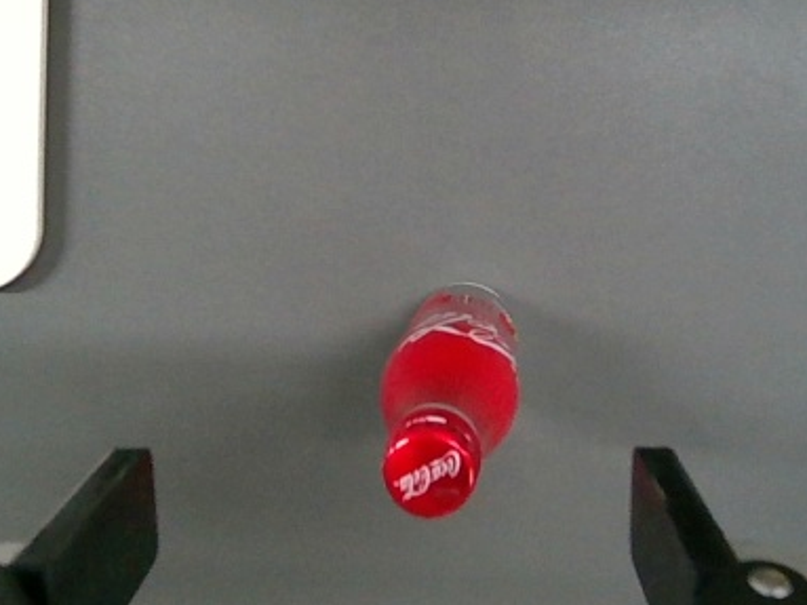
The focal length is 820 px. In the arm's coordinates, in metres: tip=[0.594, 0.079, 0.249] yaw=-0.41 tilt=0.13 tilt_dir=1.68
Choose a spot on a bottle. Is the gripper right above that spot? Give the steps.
Bottle: pixel (447, 405)
Spot straight below the gripper: (442, 312)
Gap right in the picture ≈ 0.006 m
Gap up in the picture ≈ -0.015 m
Picture right, in the arm's axes = (cos(yaw), sin(yaw)) = (cos(-0.41), sin(-0.41)) = (0.917, -0.399)
Picture up, in the arm's axes = (-sin(yaw), cos(yaw)) = (0.399, 0.917)
Move = gap right * picture right + gap up * picture up = 0.006 * (0.917, -0.399) + (-0.015) * (0.399, 0.917) = (0.000, -0.016) m
Goal = tip + move = (0.594, 0.079) + (0.000, -0.016) = (0.594, 0.063) m
Distance to move = sqrt(0.000^2 + (-0.016)^2) = 0.016 m
Lined up (within 0.02 m)? 0.016 < 0.02, so yes
